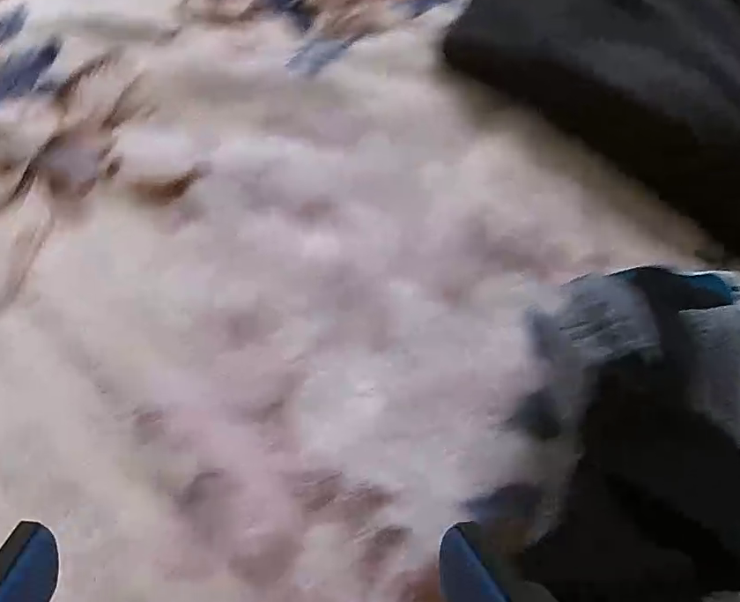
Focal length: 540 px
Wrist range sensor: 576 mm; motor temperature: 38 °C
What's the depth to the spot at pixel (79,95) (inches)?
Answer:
9.0 inches
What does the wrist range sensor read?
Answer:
576 mm
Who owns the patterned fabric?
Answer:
The photo can't show who owns it.
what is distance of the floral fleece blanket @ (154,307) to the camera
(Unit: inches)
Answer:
7.1 inches
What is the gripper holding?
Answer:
It doesn't appear to be holding anything.
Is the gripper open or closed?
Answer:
The gripper is open, with its two fingers wide apart.
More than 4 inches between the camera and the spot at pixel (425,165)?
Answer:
yes
